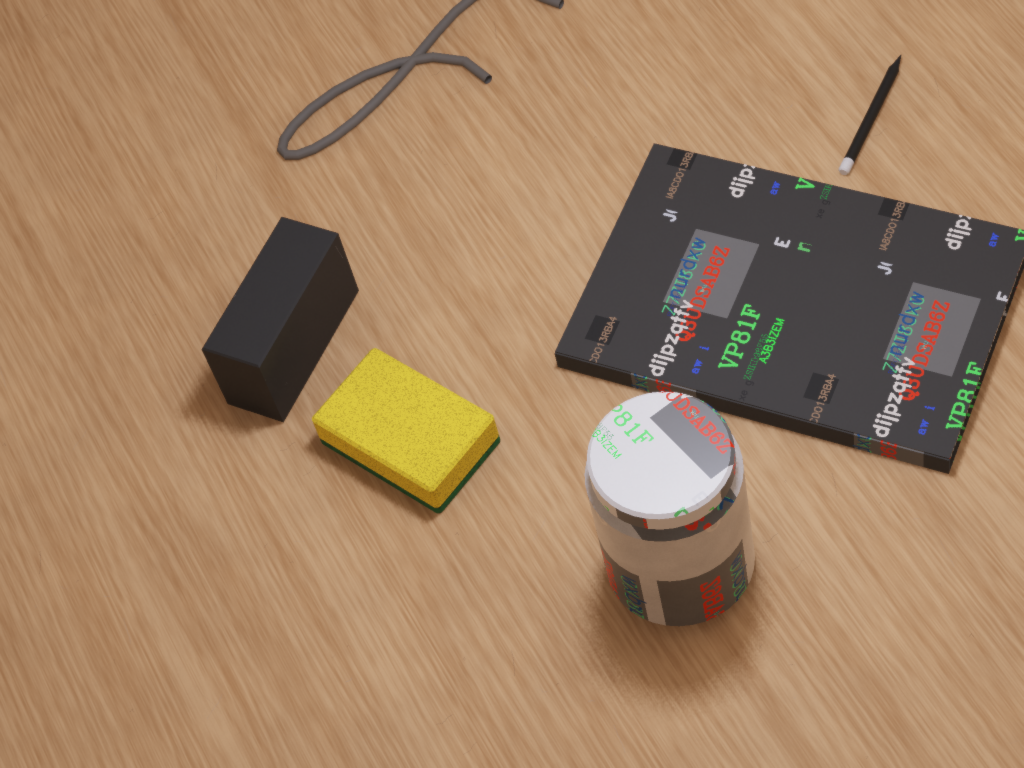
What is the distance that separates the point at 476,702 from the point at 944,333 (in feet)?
1.156

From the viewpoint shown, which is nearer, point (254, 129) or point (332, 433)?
point (332, 433)

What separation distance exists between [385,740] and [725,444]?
0.852 feet

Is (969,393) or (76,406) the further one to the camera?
(76,406)

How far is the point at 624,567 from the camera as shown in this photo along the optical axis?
1.228 m

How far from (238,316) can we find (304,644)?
204mm

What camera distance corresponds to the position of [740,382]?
1.336 meters

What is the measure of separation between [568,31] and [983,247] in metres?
0.336

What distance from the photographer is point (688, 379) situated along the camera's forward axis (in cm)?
134.2

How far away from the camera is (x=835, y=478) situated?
4.296 feet

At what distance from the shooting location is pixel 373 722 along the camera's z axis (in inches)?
49.98

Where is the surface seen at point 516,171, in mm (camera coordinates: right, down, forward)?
(3, -139, 1469)

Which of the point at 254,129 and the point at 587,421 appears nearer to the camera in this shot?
the point at 587,421

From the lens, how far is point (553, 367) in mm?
1381

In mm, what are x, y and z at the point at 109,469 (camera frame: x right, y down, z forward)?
(-248, 53, 1390)

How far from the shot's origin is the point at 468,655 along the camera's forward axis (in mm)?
1283

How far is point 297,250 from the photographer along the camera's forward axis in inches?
54.29
